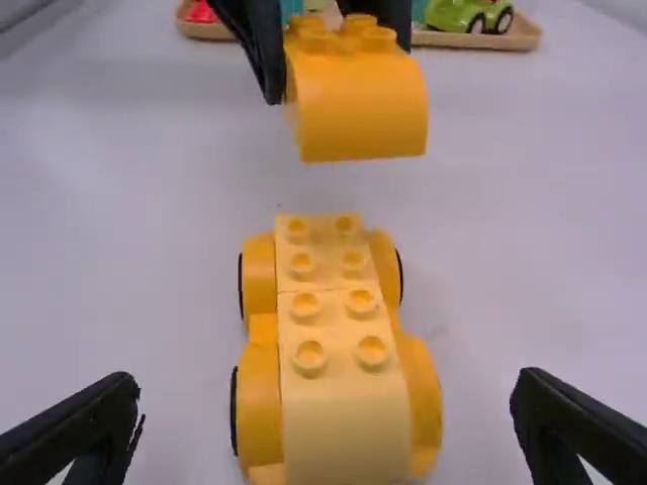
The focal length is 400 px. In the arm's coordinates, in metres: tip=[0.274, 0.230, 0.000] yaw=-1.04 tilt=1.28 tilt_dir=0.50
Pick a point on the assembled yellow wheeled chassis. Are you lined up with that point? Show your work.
Assembled yellow wheeled chassis: at (339, 374)
Spot straight below the gripper: (327, 395)
Error right in the picture ≈ 0.002 m
Error up in the picture ≈ 0.006 m
Picture right, in the arm's axes = (cos(yaw), sin(yaw)) = (cos(-1.04), sin(-1.04)) = (0.506, -0.862)
Picture up, in the arm's axes = (-sin(yaw), cos(yaw)) = (0.862, 0.506)
Move = error right × picture right + error up × picture up = 0.002 × (0.506, -0.862) + 0.006 × (0.862, 0.506) = (0.006, 0.001) m
New position = tip + move = (0.274, 0.230) + (0.006, 0.001) = (0.280, 0.231) m
Length of the move = √(0.006² + 0.001²) = 0.006 m
Lined up (within 0.02 m)? 0.006 < 0.02, so yes
